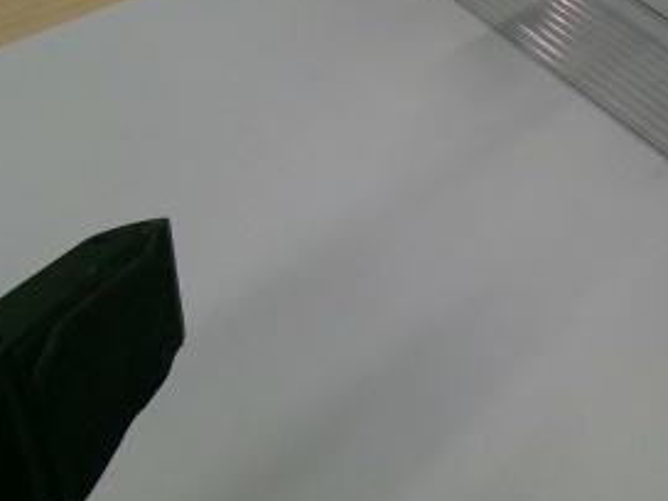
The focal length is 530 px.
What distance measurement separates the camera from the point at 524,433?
0.755 feet

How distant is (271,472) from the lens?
0.743ft

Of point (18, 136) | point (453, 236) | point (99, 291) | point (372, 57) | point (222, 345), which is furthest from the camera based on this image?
point (372, 57)

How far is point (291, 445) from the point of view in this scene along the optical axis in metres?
0.231

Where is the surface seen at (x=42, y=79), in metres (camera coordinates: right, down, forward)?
(-0.170, -0.101, 0.336)

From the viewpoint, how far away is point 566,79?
0.338 m

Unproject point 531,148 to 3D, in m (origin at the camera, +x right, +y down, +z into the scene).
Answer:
(0.120, -0.062, 0.311)

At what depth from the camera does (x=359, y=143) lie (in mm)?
312

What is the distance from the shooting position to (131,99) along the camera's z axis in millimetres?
330

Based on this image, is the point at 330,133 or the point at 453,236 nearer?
the point at 453,236

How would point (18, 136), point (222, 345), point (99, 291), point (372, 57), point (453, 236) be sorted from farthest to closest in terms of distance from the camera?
point (372, 57)
point (18, 136)
point (453, 236)
point (222, 345)
point (99, 291)

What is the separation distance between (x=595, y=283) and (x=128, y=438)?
23.1 cm

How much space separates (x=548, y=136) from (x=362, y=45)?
0.450 ft

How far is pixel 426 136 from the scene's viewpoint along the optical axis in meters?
0.315

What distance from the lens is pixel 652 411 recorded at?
0.233 meters

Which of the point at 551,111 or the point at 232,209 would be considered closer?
the point at 232,209

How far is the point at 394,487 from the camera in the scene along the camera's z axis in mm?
222

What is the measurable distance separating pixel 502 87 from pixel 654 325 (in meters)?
0.176

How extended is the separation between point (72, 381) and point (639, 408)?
24.8 cm

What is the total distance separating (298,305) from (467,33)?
0.762ft

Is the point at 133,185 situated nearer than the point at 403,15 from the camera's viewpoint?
Yes

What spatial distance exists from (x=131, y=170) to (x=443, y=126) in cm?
17.9

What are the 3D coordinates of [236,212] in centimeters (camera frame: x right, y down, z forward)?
(-5.0, -2.0, 29.0)
